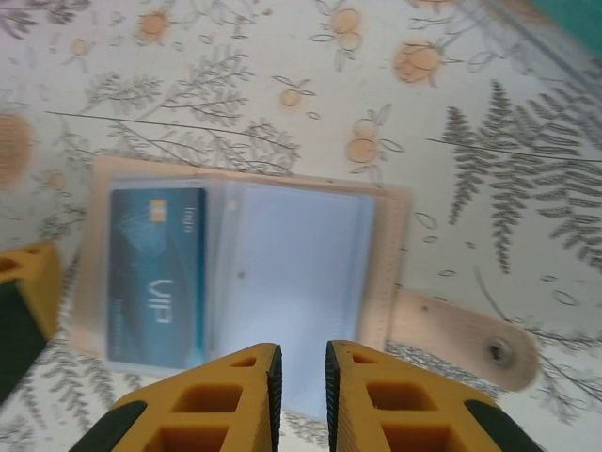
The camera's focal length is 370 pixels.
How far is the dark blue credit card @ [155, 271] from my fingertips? 117 mm in a straight line.
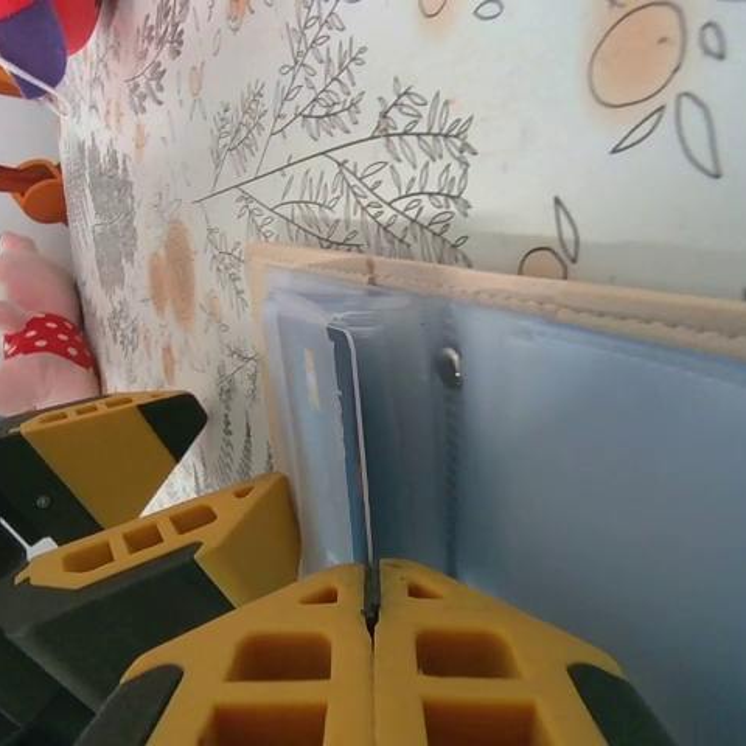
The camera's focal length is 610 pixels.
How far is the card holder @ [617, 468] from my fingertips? 41 mm in a straight line.
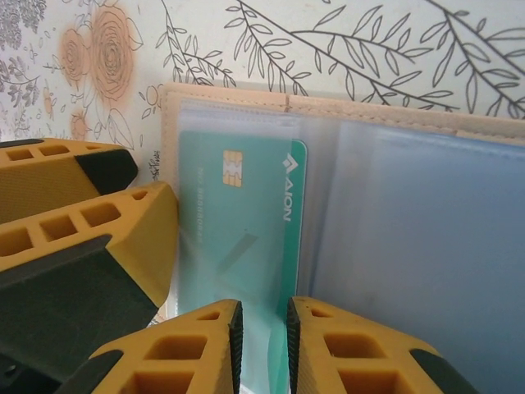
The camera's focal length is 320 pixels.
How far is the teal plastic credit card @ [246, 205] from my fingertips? 33 mm in a straight line.
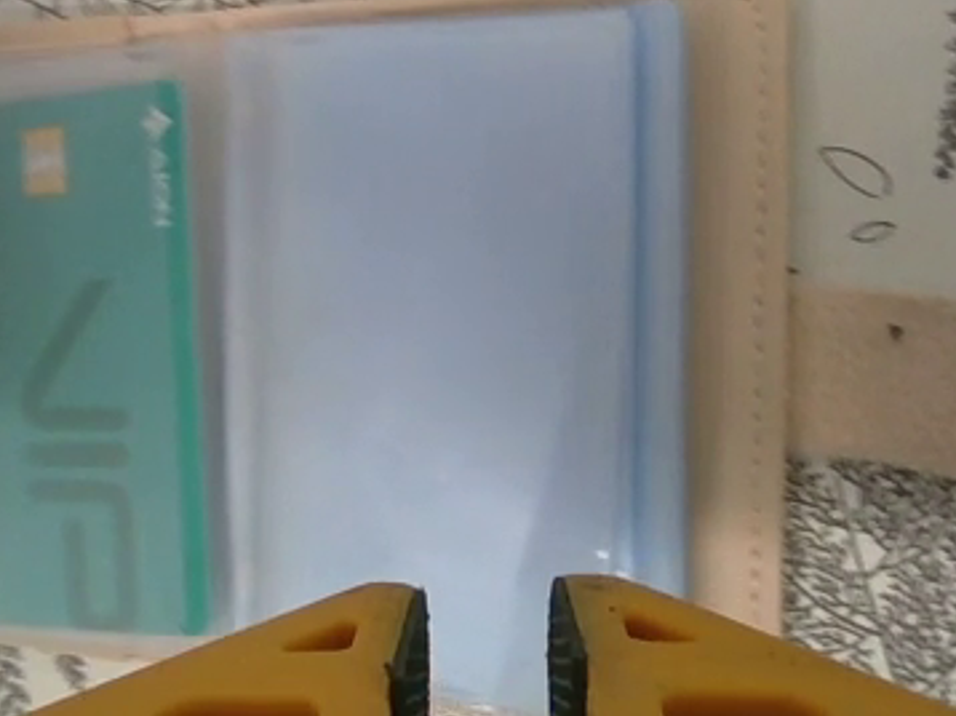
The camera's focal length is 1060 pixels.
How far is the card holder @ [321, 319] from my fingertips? 74 mm in a straight line.
